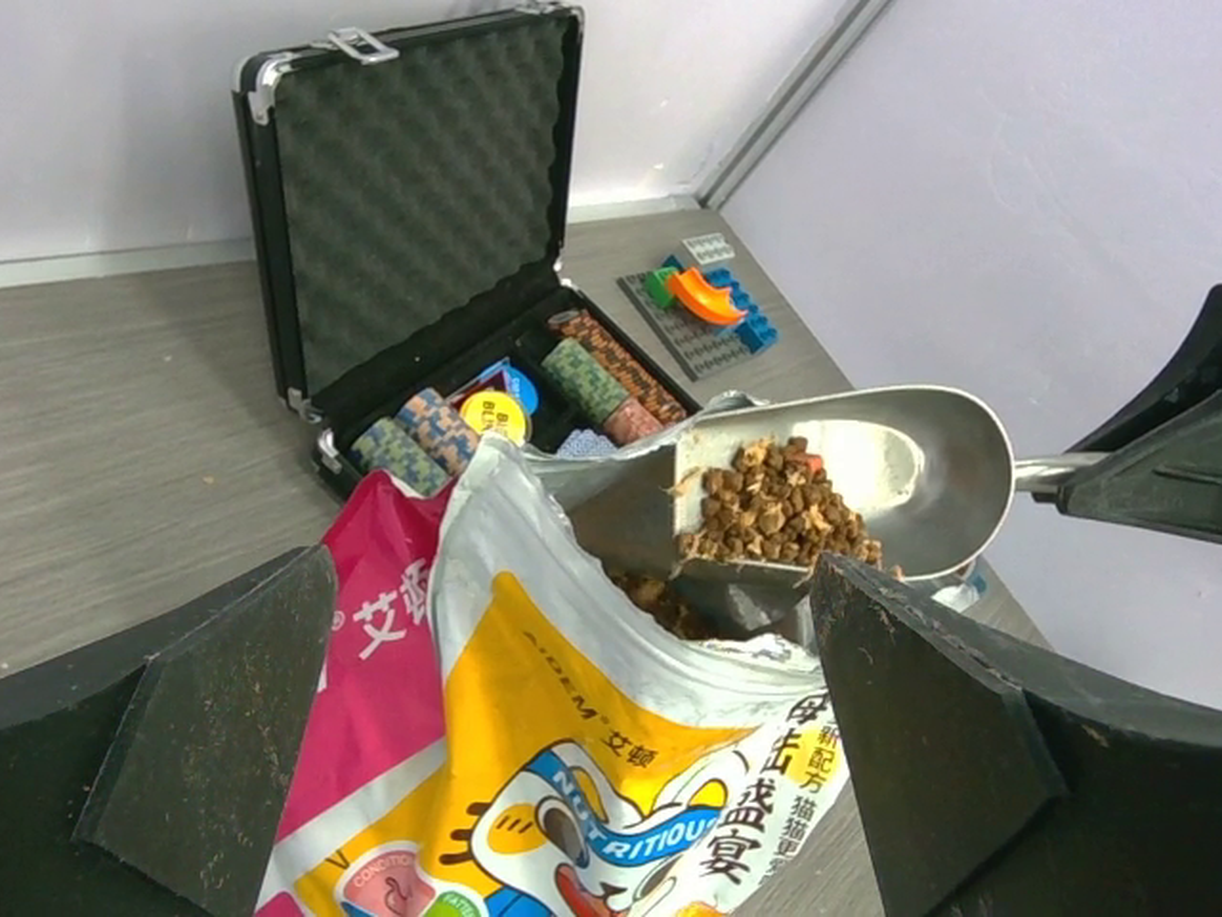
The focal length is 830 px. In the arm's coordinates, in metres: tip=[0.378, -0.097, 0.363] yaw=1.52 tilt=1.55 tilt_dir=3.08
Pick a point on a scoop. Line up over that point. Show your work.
Scoop: at (913, 447)
Going straight down, the gripper lands at: (244, 903)
Gap right in the image: about 0.193 m
Gap up in the image: about 0.144 m
Image right, in the arm's axes = (cos(yaw), sin(yaw)) = (cos(1.52), sin(1.52)) = (0.051, 0.999)
Image up, in the arm's axes = (-sin(yaw), cos(yaw)) = (-0.999, 0.051)
Move = gap right * image right + gap up * image up = 0.193 * (0.051, 0.999) + 0.144 * (-0.999, 0.051) = (-0.134, 0.200) m
New position = tip + move = (0.378, -0.097) + (-0.134, 0.200) = (0.244, 0.103) m
Length of the move = sqrt((-0.134)^2 + 0.200^2) = 0.241 m
Lined up already (within 0.02 m)? 0.241 >= 0.02, so no
